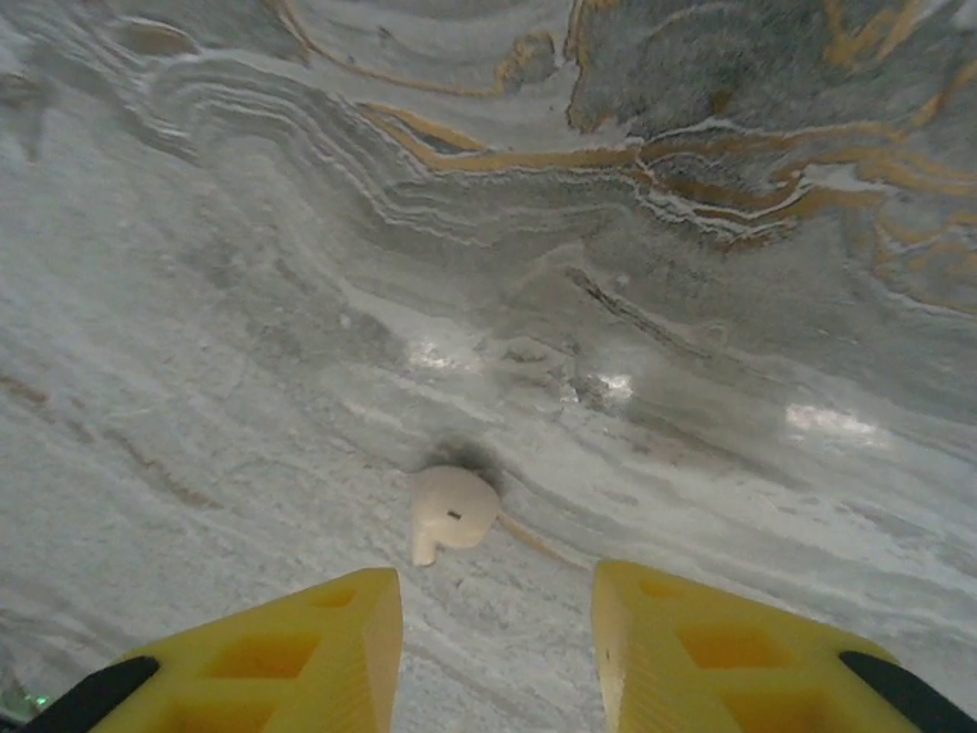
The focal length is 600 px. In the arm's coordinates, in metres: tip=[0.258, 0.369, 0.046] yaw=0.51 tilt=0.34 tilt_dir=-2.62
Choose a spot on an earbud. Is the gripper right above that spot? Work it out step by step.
Earbud: at (455, 507)
Where the gripper would land: (545, 482)
Error right in the image ≈ -0.015 m
Error up in the image ≈ -0.002 m
Image right, in the arm's axes = (cos(yaw), sin(yaw)) = (cos(0.51), sin(0.51)) = (0.873, 0.488)
Image up, in the arm's axes = (-sin(yaw), cos(yaw)) = (-0.488, 0.873)
Move = error right · image right + error up · image up = -0.015 · (0.873, 0.488) + (-0.002) · (-0.488, 0.873) = (-0.012, -0.009) m
New position = tip + move = (0.258, 0.369) + (-0.012, -0.009) = (0.246, 0.360) m
Distance to move = √((-0.012)² + (-0.009)²) = 0.015 m
Lined up (within 0.02 m)? 0.015 < 0.02, so yes
